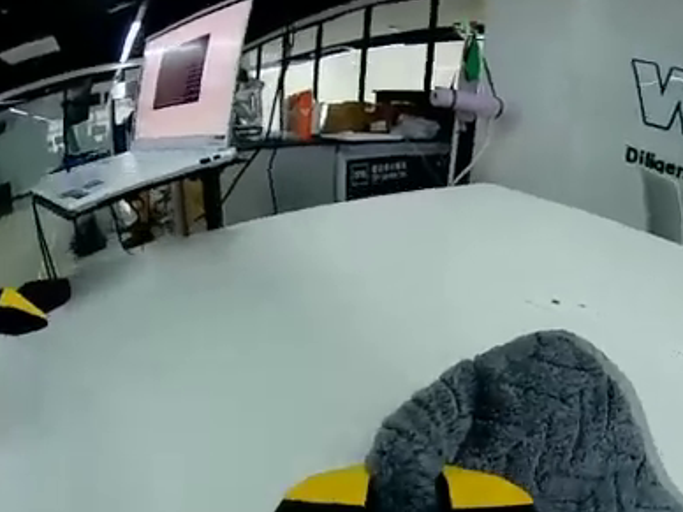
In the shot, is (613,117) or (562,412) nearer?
(562,412)

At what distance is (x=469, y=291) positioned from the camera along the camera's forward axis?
0.391 m

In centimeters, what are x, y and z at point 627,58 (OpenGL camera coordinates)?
(176.4, 137.9, -163.2)

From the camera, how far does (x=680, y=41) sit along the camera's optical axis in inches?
50.89

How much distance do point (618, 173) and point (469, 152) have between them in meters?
1.113

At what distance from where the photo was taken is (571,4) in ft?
5.788

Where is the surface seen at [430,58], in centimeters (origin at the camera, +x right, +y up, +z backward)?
(81.6, 204.0, -333.7)

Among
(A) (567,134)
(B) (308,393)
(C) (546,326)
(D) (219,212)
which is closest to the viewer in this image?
(B) (308,393)

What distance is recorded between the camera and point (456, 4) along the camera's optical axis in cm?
290.1

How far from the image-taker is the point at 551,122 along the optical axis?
2154 mm

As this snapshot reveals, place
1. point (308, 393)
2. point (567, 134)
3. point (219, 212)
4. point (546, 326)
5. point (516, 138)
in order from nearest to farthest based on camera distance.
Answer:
point (308, 393)
point (546, 326)
point (219, 212)
point (567, 134)
point (516, 138)

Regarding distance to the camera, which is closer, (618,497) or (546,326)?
(618,497)

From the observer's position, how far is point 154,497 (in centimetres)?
16.3

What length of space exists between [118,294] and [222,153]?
22.9 cm

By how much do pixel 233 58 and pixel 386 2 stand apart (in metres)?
4.120

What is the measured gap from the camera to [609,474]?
88mm

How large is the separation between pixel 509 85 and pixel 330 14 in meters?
2.956

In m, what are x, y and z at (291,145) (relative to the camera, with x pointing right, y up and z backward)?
(-0.280, 0.590, -1.913)

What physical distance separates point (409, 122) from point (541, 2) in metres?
1.373

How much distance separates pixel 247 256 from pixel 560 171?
2.448 meters

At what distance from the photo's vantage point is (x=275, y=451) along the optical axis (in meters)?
0.202

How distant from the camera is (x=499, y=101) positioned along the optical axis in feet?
6.831

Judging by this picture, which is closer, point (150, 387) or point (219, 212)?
point (150, 387)
